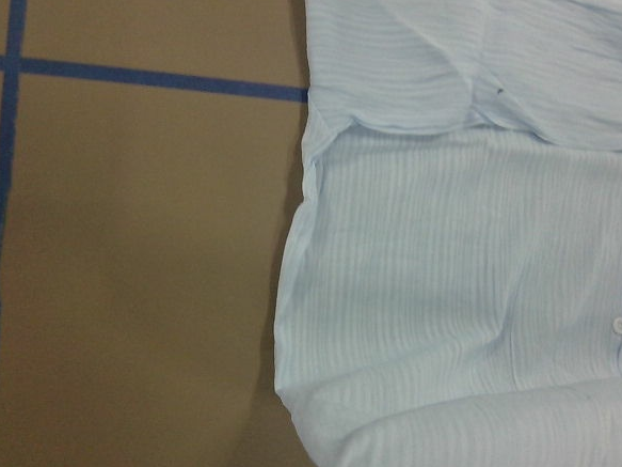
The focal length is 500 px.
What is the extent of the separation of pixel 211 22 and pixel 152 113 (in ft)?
0.24

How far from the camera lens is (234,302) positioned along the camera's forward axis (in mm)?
329

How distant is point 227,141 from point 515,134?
210mm

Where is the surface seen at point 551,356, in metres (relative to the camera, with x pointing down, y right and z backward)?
(0.090, 0.177, -0.367)

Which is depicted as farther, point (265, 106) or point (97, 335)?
point (265, 106)

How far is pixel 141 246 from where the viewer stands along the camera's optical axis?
32.2 centimetres

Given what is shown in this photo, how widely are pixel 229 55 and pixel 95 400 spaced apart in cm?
24.1

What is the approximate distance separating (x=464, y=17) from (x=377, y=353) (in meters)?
0.24

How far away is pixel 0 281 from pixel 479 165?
12.81 inches

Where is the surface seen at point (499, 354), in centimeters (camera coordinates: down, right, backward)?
(8.6, 13.5, -35.5)

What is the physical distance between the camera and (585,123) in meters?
0.39

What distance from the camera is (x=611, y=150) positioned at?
390mm

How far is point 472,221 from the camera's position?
0.36 m

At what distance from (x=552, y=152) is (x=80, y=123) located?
1.094 ft

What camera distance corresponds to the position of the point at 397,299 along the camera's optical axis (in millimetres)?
342

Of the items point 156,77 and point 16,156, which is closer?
point 16,156

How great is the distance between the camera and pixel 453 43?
0.35 m

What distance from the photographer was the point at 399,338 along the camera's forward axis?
33.9 cm

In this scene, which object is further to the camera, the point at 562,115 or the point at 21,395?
the point at 562,115

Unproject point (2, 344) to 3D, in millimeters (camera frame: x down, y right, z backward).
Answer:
(67, -187, -297)

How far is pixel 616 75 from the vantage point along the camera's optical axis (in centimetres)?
39.7
